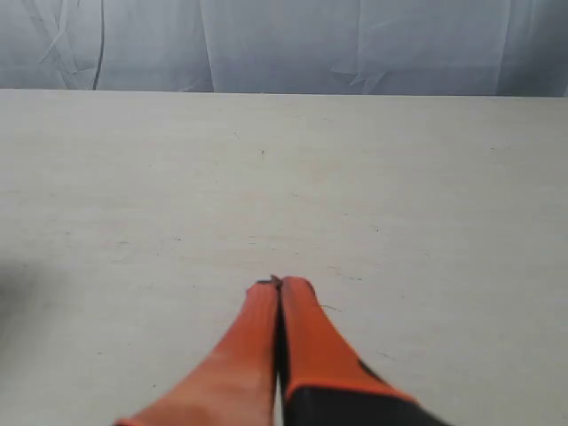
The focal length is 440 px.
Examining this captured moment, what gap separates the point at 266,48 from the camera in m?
0.705

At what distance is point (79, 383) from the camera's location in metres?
0.286

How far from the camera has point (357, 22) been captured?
67.0 cm

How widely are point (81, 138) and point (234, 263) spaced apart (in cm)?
31.8

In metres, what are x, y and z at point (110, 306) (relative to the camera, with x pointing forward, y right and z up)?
(0.338, -0.132, -0.086)

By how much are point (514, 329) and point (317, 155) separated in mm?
277

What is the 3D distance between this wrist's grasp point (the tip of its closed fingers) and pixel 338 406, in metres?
0.058

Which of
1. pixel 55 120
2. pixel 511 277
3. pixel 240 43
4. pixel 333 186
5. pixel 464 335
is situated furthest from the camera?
pixel 240 43

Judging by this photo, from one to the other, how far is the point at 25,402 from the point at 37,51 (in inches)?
25.43

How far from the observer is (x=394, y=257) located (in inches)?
14.78

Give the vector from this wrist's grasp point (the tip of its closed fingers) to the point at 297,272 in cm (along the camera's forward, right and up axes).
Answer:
(24.3, 1.3, -3.3)

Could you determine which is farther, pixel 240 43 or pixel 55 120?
pixel 240 43

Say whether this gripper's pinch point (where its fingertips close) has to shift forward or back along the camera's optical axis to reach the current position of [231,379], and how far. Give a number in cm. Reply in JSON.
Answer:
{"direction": "back", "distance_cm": 4.9}

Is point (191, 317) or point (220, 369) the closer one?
point (220, 369)

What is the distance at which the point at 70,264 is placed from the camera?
1.232 ft

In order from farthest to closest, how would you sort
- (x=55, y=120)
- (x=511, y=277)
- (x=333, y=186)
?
1. (x=55, y=120)
2. (x=333, y=186)
3. (x=511, y=277)

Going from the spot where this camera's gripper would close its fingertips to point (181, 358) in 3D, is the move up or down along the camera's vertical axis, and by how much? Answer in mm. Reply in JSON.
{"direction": "down", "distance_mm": 80}

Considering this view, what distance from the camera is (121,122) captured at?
602mm

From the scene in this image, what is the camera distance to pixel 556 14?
64.9cm

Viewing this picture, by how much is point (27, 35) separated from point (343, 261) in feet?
2.201

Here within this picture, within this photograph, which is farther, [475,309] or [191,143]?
[191,143]

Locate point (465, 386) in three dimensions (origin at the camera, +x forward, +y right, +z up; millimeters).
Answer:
(280, 116, -122)

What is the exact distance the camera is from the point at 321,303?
1.103 feet

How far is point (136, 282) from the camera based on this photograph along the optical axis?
0.358 m

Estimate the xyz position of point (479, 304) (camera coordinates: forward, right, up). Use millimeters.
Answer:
(333, 149, -83)

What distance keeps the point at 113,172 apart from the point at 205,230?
0.517ft

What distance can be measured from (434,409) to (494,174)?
294mm
